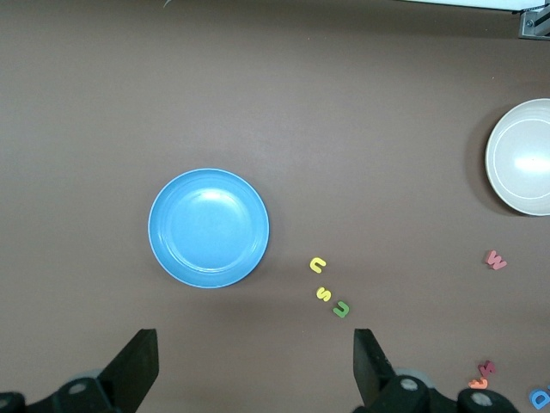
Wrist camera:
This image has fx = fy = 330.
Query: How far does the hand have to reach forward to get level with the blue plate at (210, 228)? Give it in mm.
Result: 403 mm more.
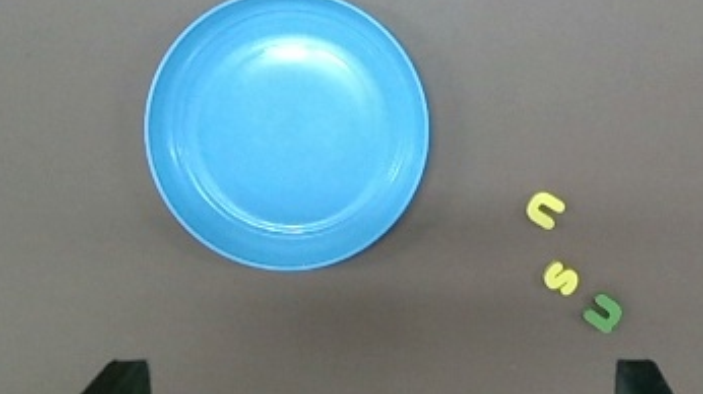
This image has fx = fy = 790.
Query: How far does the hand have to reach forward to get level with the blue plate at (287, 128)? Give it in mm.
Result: 406 mm more.
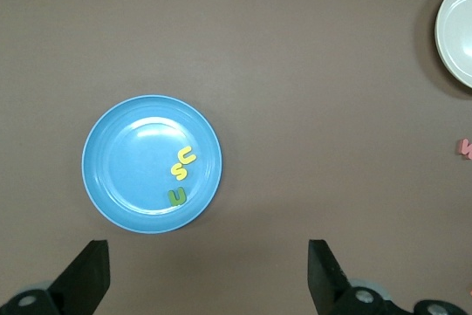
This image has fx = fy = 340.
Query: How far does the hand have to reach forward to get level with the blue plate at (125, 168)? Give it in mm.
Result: 332 mm more.
